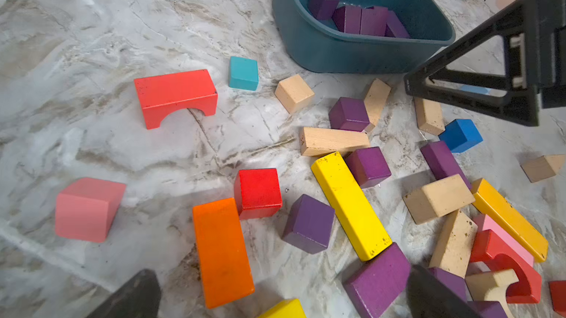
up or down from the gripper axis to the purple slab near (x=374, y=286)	down
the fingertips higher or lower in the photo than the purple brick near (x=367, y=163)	lower
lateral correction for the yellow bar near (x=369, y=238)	right
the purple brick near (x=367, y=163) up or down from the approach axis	down
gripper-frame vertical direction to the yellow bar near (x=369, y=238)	down
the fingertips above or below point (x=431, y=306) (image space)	above
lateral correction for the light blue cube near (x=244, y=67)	left
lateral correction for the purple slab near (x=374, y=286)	right
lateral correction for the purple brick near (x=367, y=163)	right
